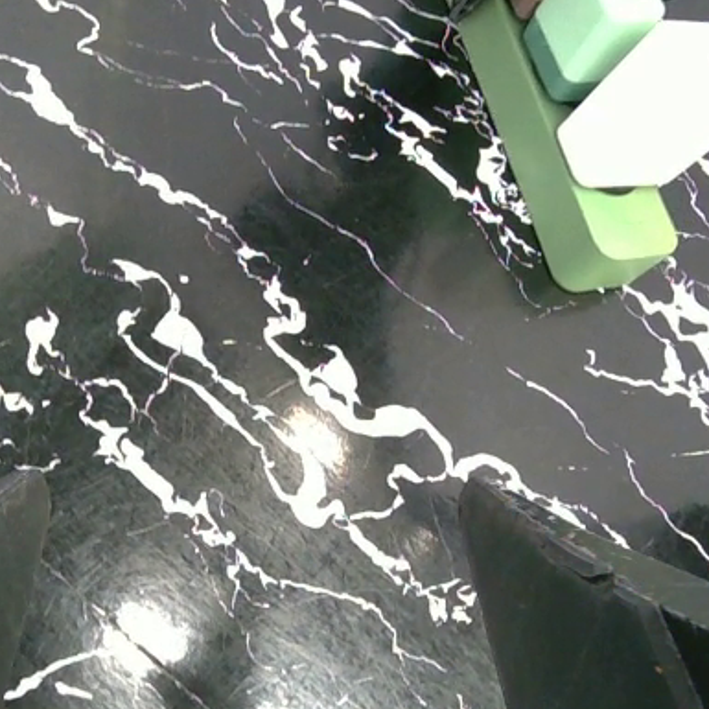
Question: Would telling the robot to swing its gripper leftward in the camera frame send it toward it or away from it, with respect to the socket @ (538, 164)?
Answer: away from it

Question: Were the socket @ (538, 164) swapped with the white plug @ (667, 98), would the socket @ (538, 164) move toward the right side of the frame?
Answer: yes

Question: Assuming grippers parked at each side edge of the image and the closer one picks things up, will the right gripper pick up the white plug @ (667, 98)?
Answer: yes

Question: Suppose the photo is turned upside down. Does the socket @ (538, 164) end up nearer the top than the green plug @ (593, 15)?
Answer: yes

